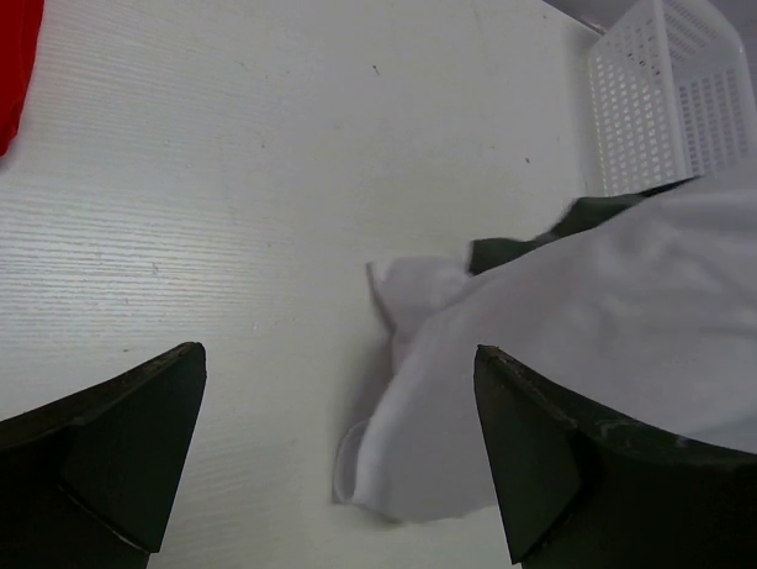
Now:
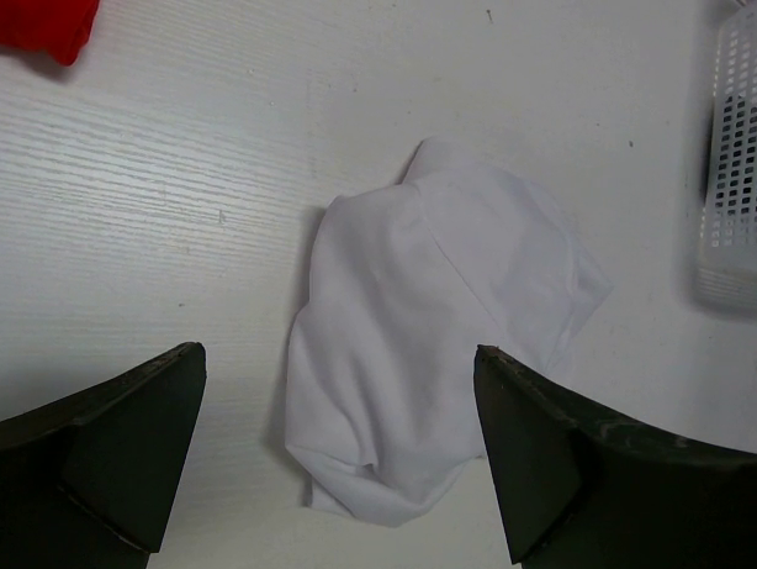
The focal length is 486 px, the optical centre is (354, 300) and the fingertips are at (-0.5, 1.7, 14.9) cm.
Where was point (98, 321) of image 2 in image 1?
[49, 373]
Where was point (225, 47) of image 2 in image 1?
[140, 125]
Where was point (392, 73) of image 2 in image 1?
[295, 127]
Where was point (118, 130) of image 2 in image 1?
[52, 204]
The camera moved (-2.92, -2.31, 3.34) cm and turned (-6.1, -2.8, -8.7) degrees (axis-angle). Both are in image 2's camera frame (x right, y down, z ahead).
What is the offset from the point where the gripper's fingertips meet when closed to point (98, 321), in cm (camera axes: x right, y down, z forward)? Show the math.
In image 1: (49, 373)
Lens distortion: small
With the camera's turn undone = (49, 373) rotated by (6.1, 2.8, 8.7) degrees = (79, 276)
Disparity in y = 276 - 321 = -45 px
Pixels from centre = 276 - 300 = -24 px
Depth = (focal length × move down - pixels from centre × move ahead) / disparity = (486 × (-2.31) - (-24) × 3.34) / (-45) = (-1122.66 - (-80.16)) / (-45) = -1042.5 / (-45) = 23.2 cm
Right of the camera = (x - centre x) × depth / focal length = (98 - 354) × 23.2 / 486 = -12.2 cm
Down from the camera = (y - centre y) × depth / focal length = (321 - 300) × 23.2 / 486 = 1.0 cm
From the fingertips = (right, down, depth) - fingertips = (-12.2, 1.0, 23.2) - (-0.5, 1.7, 14.9) = (-11.7, -0.7, 8.3) cm
Between the fingers? no
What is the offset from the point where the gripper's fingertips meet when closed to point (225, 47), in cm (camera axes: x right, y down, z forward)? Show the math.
In image 1: (140, 125)
Lens distortion: small
With the camera's turn undone = (140, 125) rotated by (6.1, 2.8, 8.7) degrees = (192, 38)
Disparity in x = 192 - 225 = -33 px
Pixels from centre = 192 - 354 = -162 px
Depth = (focal length × move right - pixels from centre × move ahead) / disparity = (486 × (-2.92) - (-162) × 3.34) / (-33) = (-1419.12 - (-541.08)) / (-33) = -878.04 / (-33) = 26.6 cm
Right of the camera ≈ -7.2 cm
Down from the camera ≈ -14.0 cm
From the fingertips = (right, down, depth) - fingertips = (-7.2, -14.0, 26.6) - (-0.5, 1.7, 14.9) = (-6.7, -15.7, 11.7) cm
Between the fingers? no
